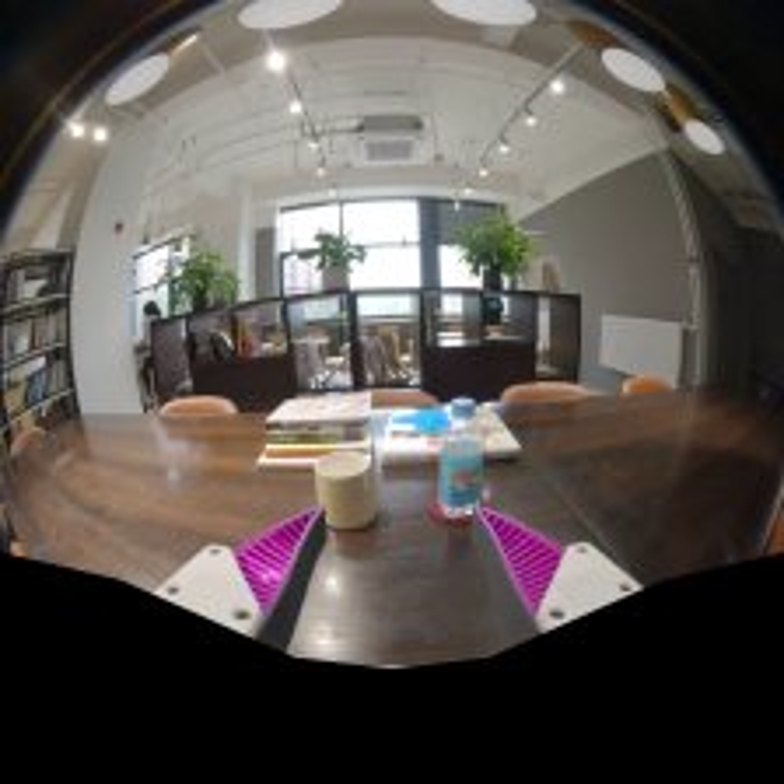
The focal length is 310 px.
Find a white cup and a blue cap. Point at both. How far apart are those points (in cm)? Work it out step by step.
White cup: pixel (344, 481), depth ≈ 38.6 cm
Blue cap: pixel (460, 407), depth ≈ 38.0 cm
Difference across the image ≈ 17.7 cm
Depth difference = 38.6 − 38.0 = 0.6 cm
Distance = √(difference across the image² + depth difference²) = √(17.7² + 0.6²) = 17.7 cm
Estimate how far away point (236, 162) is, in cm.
377.5
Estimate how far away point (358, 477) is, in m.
0.394
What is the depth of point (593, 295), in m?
3.568
